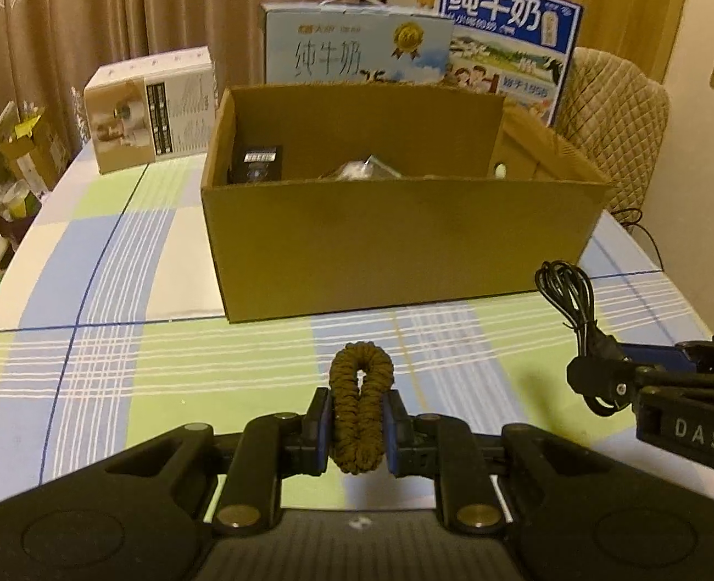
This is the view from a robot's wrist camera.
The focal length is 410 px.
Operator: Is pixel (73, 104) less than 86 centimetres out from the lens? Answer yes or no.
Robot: No.
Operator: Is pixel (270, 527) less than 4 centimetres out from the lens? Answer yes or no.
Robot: No.
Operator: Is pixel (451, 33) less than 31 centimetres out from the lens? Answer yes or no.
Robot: No.
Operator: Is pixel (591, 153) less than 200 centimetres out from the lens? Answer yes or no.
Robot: Yes.
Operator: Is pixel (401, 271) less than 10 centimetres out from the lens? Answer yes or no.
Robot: No.
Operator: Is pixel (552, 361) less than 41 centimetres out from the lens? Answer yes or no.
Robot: Yes.
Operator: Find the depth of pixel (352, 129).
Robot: 44.2 centimetres.
